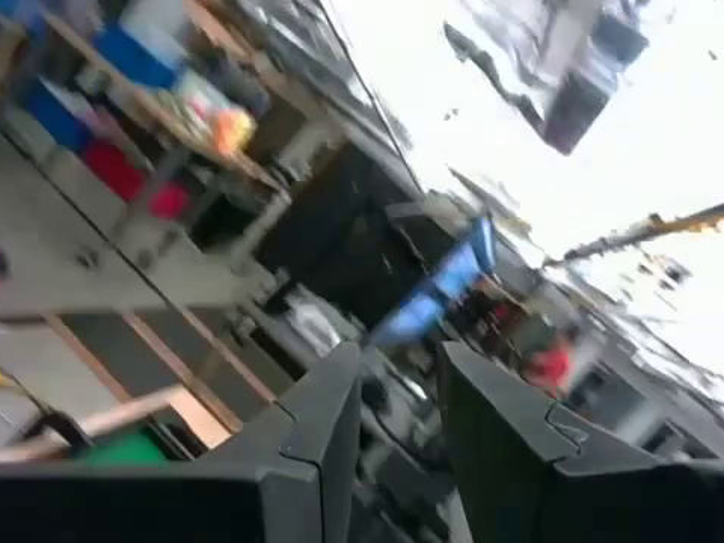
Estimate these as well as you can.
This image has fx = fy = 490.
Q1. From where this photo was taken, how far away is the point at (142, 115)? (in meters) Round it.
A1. 3.28 m

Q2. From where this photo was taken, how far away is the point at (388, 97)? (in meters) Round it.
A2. 4.87 m

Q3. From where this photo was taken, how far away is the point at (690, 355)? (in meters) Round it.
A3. 4.72 m

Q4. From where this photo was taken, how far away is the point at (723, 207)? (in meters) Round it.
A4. 2.30 m

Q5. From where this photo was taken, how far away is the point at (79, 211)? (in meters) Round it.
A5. 3.44 m

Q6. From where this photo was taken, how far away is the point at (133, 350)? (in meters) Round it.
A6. 2.52 m

